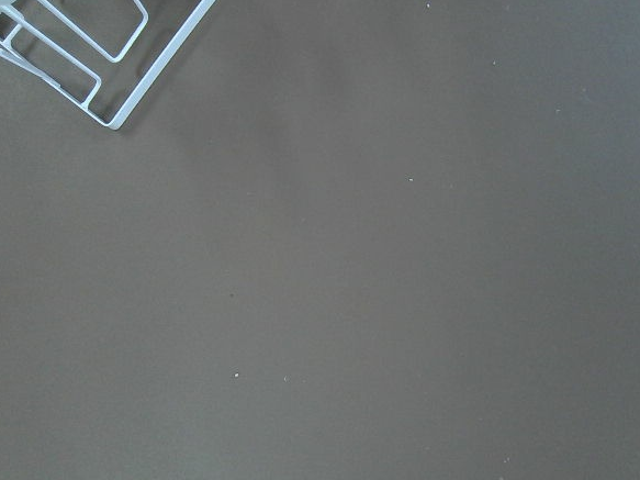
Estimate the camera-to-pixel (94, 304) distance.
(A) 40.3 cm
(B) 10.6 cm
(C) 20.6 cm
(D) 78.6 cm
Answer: A
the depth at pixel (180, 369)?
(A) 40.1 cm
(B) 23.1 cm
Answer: A
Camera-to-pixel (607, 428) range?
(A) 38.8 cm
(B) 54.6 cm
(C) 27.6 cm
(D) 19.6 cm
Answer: A
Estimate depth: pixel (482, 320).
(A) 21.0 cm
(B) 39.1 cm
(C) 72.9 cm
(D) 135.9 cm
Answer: B
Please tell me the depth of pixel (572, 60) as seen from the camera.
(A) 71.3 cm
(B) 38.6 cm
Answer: B
